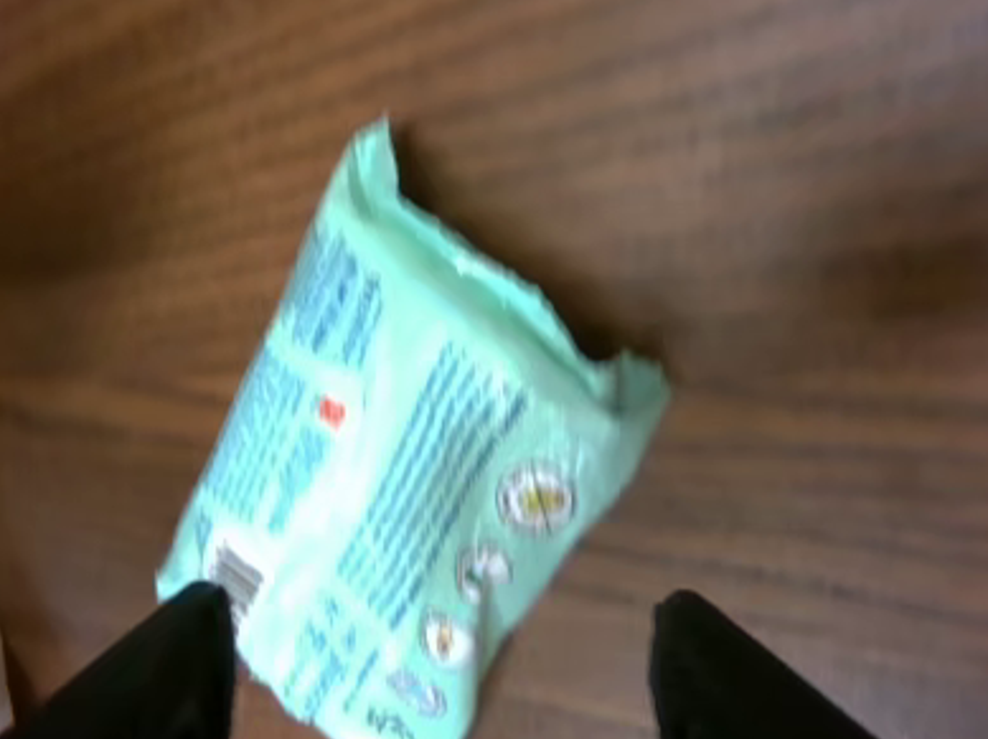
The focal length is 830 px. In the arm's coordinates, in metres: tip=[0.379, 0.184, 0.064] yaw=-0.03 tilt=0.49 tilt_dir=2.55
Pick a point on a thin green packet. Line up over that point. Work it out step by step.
Thin green packet: pixel (433, 445)
Spot straight below the gripper: (557, 501)
Error right in the image ≈ -0.022 m
Error up in the image ≈ 0.005 m
Image right, in the arm's axes = (cos(yaw), sin(yaw)) = (cos(-0.03), sin(-0.03)) = (1.000, -0.030)
Image up, in the arm's axes = (-sin(yaw), cos(yaw)) = (0.030, 1.000)
Move = error right × image right + error up × image up = -0.022 × (1.000, -0.030) + 0.005 × (0.030, 1.000) = (-0.022, 0.006) m
Target = tip + move = (0.379, 0.184) + (-0.022, 0.006) = (0.357, 0.190) m
Distance to move = √((-0.022)² + 0.006²) = 0.023 m
Lined up already (within 0.02 m)? 0.023 ≥ 0.02, so no
